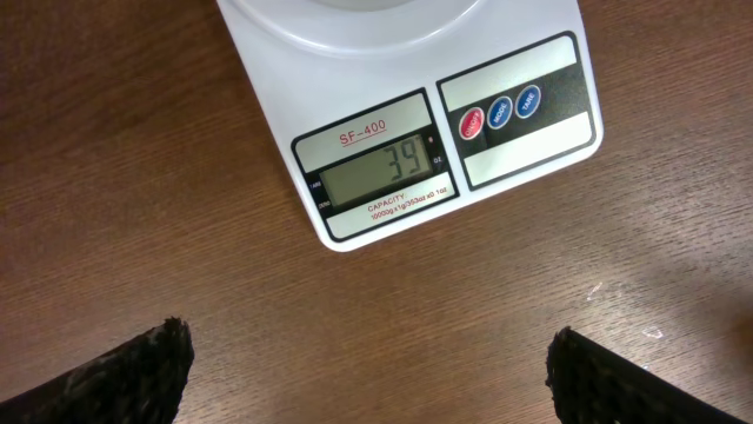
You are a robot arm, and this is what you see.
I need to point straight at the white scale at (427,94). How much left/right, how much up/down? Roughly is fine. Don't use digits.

Two centimetres to the right; four centimetres up.

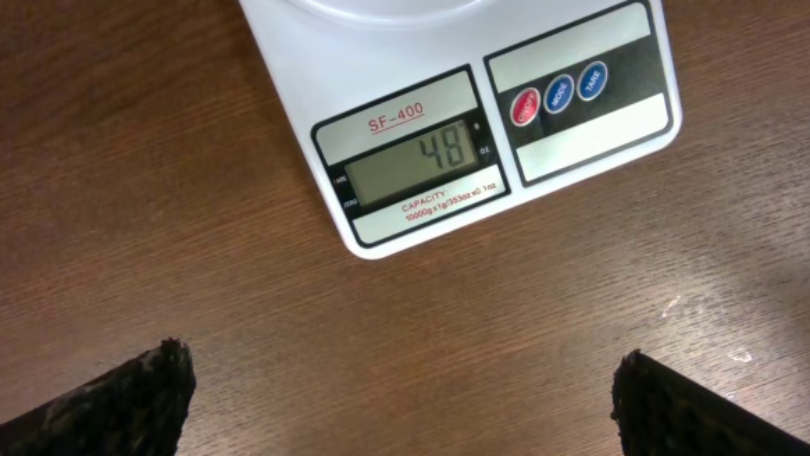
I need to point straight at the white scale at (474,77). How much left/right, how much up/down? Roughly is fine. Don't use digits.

Three centimetres to the right; four centimetres up.

